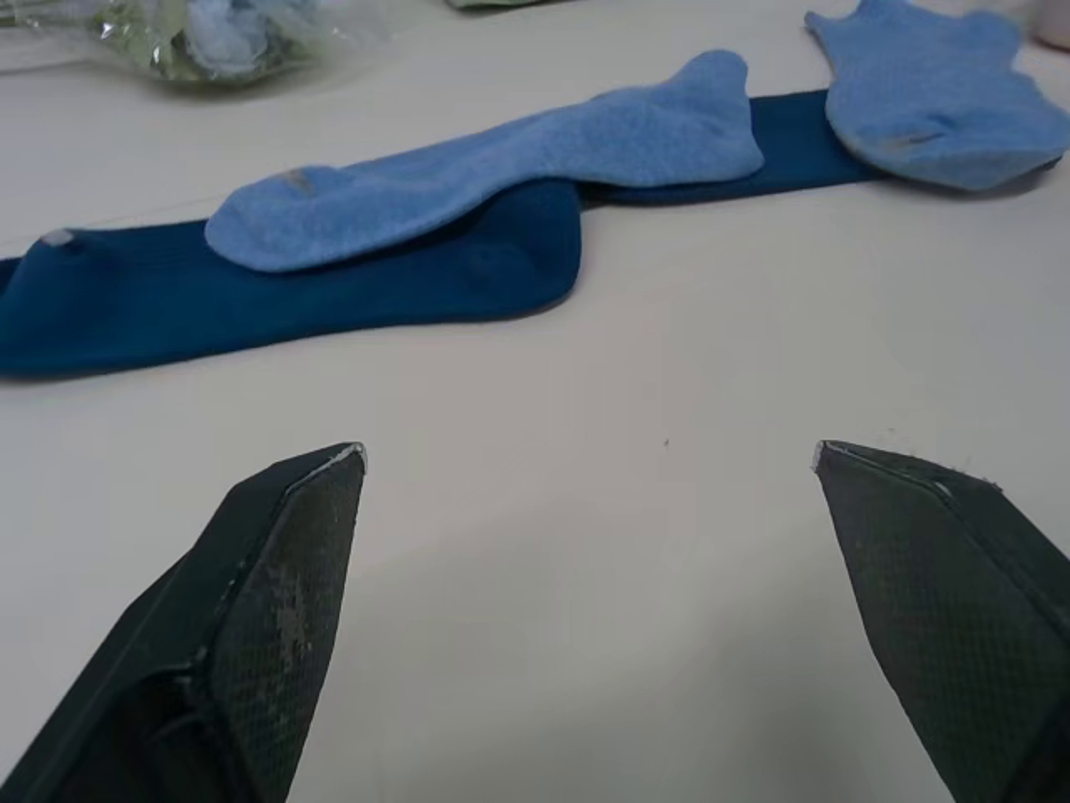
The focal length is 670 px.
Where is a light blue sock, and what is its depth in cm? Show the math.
Position in the image: (681, 129)
Edge pixels: (208, 222), (750, 109)
Size in the image = √((750 − 208)² + (222 − 109)²) = 554 px
Real size ≈ 21.5 cm
Depth = focal length × real size / size in the image = 670 × 21.5 / 554 = 26.0 cm
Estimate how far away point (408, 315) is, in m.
0.198
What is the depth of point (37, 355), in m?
0.187
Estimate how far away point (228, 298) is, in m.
0.208
